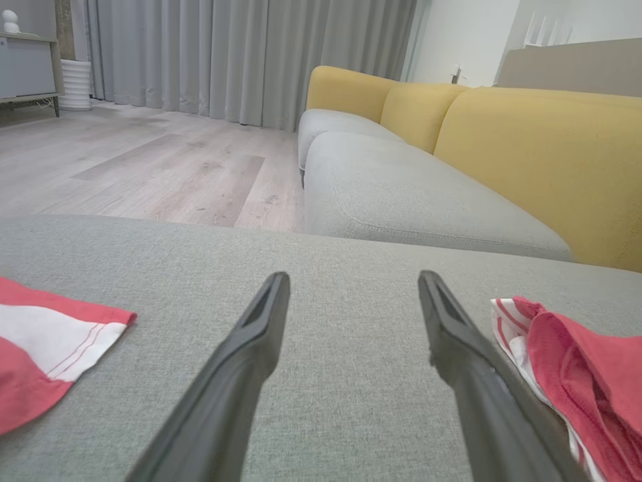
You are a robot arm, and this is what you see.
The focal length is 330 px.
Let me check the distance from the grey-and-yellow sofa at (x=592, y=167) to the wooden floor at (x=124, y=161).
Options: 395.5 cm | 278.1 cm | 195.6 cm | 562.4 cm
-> 195.6 cm
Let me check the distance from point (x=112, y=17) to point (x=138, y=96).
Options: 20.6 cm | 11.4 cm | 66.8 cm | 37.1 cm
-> 66.8 cm
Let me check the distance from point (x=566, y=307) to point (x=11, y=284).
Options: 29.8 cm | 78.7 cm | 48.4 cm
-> 48.4 cm
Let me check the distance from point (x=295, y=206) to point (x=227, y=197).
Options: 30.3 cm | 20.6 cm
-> 30.3 cm
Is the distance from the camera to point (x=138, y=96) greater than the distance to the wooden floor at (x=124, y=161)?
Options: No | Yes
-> Yes
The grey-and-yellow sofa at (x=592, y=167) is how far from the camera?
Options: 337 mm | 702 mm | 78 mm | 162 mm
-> 702 mm
